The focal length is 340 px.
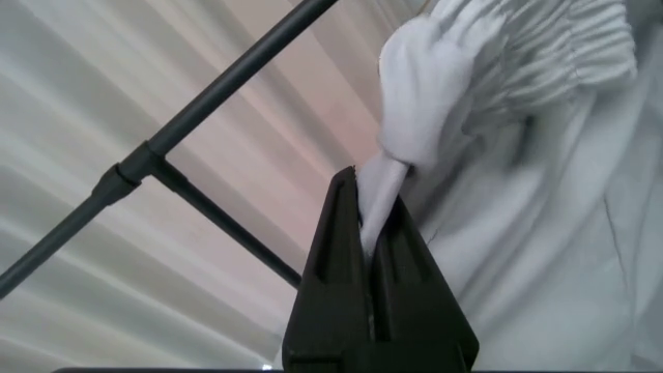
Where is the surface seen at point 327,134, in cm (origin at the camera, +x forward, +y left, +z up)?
(123.5, 0.9, 19.7)

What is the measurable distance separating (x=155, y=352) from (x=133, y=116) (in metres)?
0.94

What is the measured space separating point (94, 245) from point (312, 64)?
3.134ft

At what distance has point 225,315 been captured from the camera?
1413 mm

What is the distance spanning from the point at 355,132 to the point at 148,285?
966 millimetres

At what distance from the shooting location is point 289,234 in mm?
1382

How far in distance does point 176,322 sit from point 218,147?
73.6 cm

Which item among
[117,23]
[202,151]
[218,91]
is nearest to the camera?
[218,91]

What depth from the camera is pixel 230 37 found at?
3.287 ft

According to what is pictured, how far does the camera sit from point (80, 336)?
1.20 m

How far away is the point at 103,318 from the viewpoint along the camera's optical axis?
1.20m

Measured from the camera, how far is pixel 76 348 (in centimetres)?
121.1

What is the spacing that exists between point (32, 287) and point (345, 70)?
126.1 centimetres

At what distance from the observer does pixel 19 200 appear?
1.00m

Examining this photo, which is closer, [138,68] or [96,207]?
[96,207]

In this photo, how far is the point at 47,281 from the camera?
1.10 m

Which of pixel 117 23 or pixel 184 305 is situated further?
pixel 184 305

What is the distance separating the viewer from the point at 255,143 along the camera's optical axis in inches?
46.12

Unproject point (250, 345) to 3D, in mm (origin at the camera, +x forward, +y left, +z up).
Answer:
(1465, 352, -694)

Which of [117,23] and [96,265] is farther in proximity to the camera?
[96,265]

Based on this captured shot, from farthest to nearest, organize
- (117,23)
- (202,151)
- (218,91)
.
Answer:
1. (202,151)
2. (117,23)
3. (218,91)

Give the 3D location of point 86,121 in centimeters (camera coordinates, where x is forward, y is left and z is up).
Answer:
(94.8, 70.0, 19.0)

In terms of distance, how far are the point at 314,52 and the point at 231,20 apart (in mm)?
269
